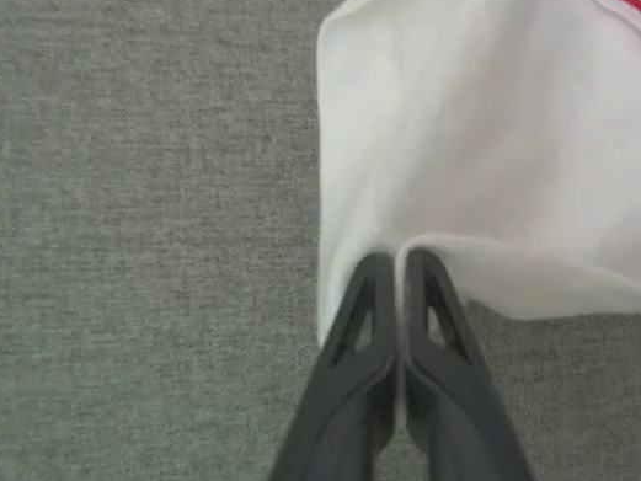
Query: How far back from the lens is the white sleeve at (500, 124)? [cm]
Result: 12.7
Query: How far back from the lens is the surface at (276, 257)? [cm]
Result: 13.7
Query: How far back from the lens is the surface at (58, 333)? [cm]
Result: 13.2
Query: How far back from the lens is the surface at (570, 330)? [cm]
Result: 14.1
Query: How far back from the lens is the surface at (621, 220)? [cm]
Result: 12.9
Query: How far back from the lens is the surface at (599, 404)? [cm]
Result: 14.2
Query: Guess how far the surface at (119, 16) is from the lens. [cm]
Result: 14.0
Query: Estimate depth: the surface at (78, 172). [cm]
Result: 13.5
